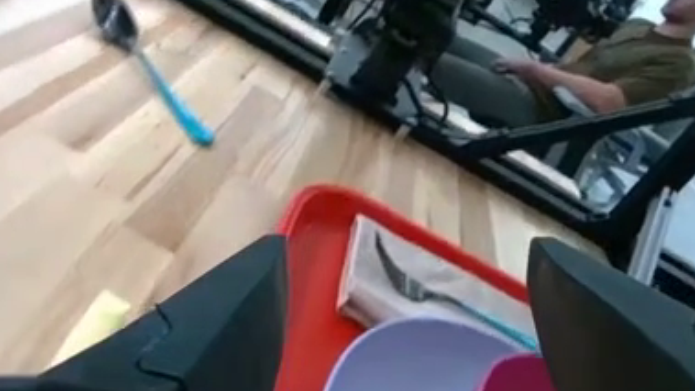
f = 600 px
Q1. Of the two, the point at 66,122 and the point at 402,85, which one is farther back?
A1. The point at 402,85

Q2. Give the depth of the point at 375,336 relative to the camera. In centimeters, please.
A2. 35.8 cm

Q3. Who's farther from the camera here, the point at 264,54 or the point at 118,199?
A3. The point at 264,54

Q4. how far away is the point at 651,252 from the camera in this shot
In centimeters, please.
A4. 70.4 cm

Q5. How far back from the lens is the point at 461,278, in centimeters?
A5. 50.4 cm

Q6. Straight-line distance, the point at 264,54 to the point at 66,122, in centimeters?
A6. 31.3 cm

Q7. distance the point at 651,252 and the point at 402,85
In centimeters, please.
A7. 36.1 cm

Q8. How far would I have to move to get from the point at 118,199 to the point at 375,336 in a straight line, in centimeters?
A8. 18.9 cm

